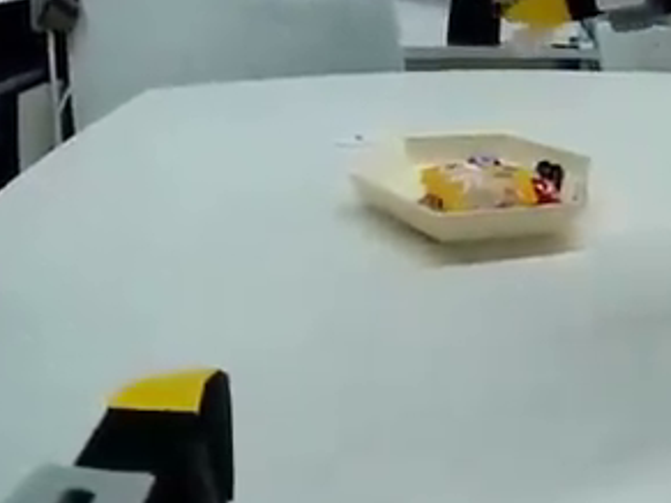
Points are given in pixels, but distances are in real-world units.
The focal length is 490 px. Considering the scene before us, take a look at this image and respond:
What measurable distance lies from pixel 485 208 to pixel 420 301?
9.5 cm

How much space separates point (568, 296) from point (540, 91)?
2.510ft

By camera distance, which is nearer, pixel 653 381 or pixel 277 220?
pixel 653 381

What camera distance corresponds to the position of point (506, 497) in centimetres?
16.8

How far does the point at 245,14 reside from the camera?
122.7 cm

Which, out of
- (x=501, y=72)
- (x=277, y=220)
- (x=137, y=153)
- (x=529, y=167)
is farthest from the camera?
(x=501, y=72)

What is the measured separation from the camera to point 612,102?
788mm

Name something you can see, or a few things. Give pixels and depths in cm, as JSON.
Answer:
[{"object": "white round table", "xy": [213, 231], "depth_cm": 40.4}]

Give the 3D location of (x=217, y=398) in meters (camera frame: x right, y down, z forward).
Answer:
(-0.031, 0.036, 0.114)

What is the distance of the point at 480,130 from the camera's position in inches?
25.17

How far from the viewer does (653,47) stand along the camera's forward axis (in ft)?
4.074

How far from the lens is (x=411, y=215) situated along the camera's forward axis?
1.164 feet

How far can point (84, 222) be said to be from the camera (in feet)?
1.411

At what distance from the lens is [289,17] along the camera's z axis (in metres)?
1.238

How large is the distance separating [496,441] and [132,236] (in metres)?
0.333

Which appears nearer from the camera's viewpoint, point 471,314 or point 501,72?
point 471,314

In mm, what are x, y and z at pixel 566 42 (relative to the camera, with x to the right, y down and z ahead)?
(1228, -1142, 2265)

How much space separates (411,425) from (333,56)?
122.2 cm
